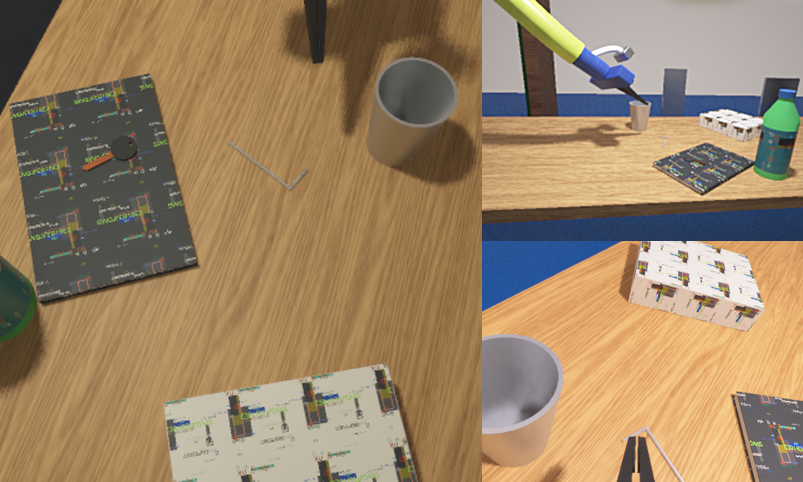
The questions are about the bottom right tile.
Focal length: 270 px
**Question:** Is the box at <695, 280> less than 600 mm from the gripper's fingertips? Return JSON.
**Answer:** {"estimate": true}

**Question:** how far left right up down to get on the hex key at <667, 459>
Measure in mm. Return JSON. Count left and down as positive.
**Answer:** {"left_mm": -26, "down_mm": 73}

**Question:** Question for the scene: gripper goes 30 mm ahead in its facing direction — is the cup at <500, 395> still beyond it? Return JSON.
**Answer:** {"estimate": true}

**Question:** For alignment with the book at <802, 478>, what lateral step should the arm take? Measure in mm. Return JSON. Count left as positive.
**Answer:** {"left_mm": -152}

